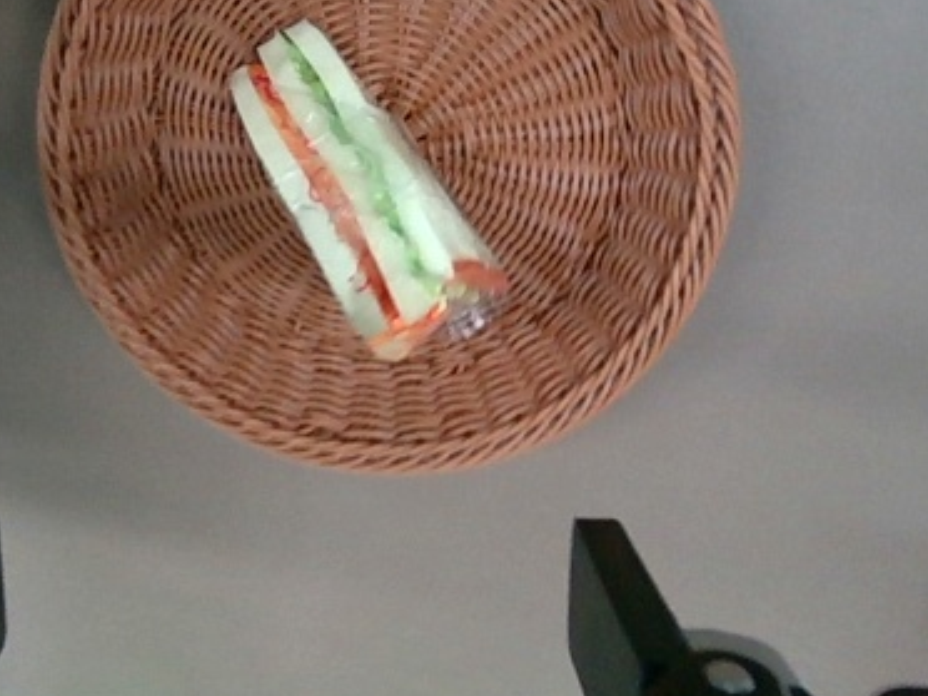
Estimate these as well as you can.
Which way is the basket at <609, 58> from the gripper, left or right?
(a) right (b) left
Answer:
a
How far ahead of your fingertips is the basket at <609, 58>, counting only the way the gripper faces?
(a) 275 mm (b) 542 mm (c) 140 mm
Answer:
a
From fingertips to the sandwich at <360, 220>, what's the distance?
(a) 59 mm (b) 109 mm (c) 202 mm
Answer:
c
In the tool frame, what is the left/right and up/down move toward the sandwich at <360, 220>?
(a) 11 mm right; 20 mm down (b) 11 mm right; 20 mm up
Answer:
b
